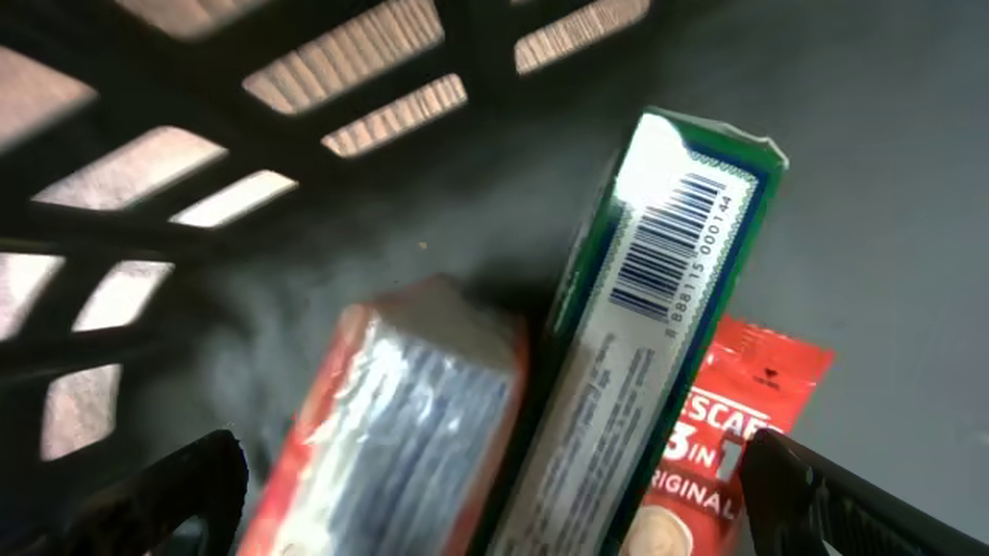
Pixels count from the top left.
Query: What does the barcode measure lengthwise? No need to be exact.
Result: about 2 centimeters
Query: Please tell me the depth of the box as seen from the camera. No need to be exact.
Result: about 8 centimeters
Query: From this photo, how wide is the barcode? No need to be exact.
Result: about 1 centimeter
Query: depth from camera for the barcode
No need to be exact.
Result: about 8 centimeters
